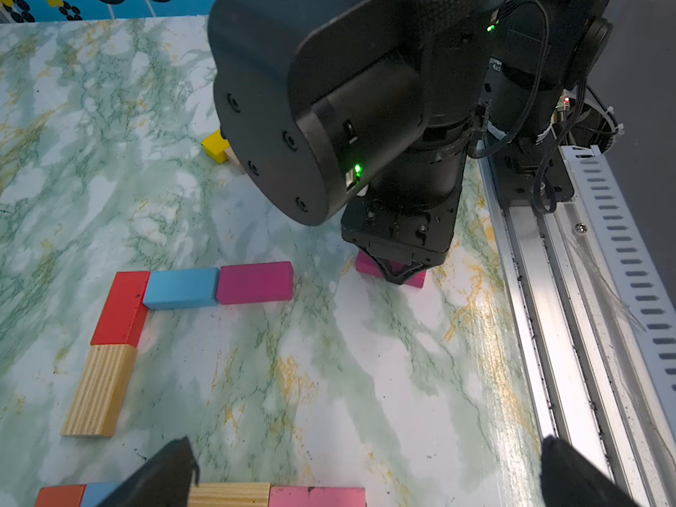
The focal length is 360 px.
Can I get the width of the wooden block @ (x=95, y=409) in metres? Roughly 0.033 meters
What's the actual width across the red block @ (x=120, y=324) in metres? Roughly 0.035 meters
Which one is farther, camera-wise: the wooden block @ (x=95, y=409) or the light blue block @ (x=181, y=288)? The light blue block
